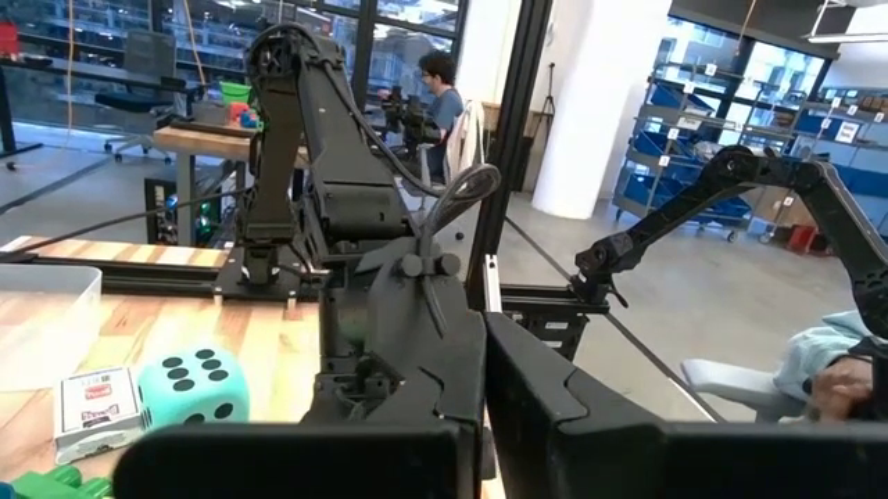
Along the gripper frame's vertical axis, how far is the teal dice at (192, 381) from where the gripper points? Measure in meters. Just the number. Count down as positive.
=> 0.19
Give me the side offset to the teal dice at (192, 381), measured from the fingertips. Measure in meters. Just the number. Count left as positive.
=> 0.24
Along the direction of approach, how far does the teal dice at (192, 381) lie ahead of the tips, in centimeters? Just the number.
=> 24
